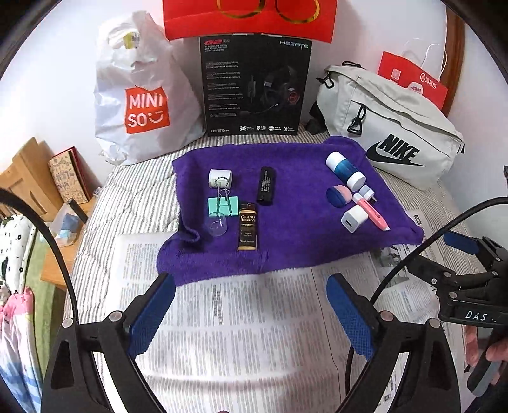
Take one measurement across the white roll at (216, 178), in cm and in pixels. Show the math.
Actual span ≈ 3.5 cm
Edge pixels: (208, 178), (232, 179)
Span in pixels = √((232 - 208)² + (179 - 178)²) = 24 px
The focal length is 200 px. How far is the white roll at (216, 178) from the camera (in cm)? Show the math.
Depth = focal length × actual span / span in pixels = 200 × 3.5 / 24 = 29.2 cm
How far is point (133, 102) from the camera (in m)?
0.243
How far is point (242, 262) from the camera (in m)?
0.207
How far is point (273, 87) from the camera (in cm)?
32.1
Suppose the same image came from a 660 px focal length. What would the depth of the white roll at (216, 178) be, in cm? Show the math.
Depth = focal length × actual span / span in pixels = 660 × 3.5 / 24 = 96.2 cm
